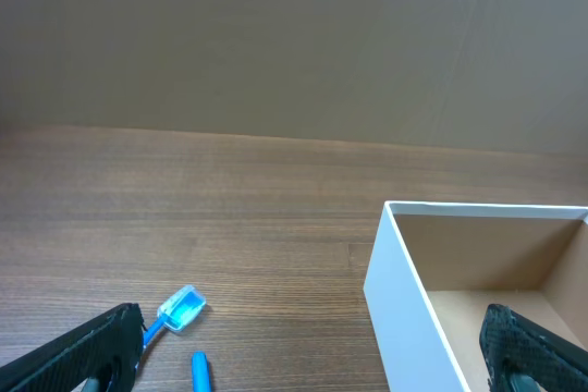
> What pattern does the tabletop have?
Brown wood grain
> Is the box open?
Yes, the box is open at the top.
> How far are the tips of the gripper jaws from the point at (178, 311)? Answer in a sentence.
The point at (178, 311) lies roughly 22.4 centimetres from the fingertips.
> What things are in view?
An open box, a small blue scoop-like object, a blue stick-like object
